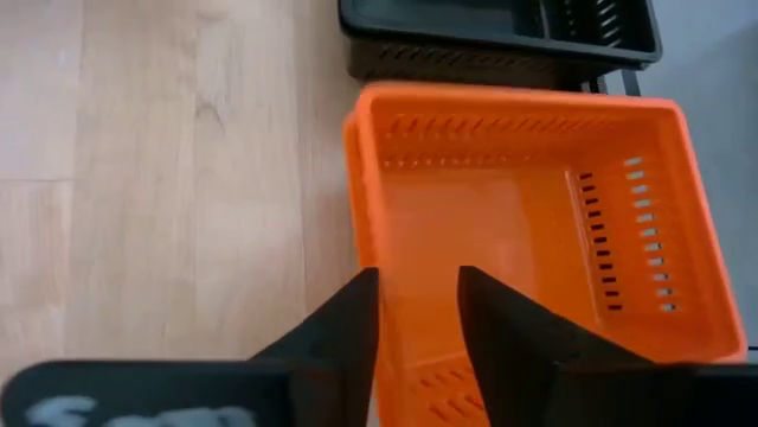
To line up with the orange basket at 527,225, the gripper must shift right.
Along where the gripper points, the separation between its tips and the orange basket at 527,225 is 8.7 cm.
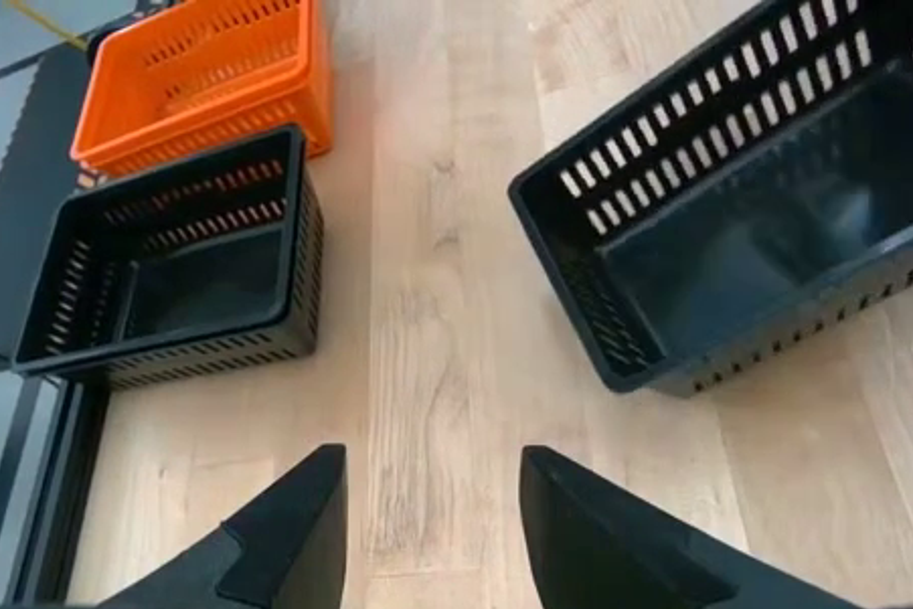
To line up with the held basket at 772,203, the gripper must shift right.
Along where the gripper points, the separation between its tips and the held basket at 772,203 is 18.6 cm.
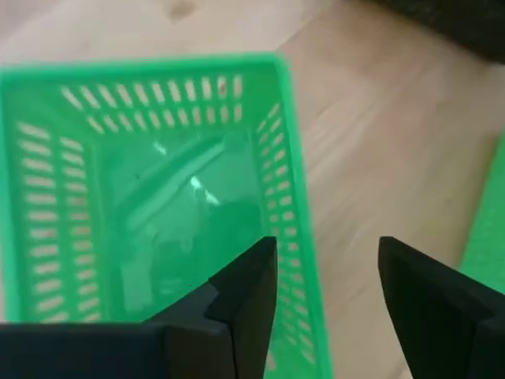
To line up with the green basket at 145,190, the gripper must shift left.
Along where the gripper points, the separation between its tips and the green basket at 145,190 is 7.9 cm.
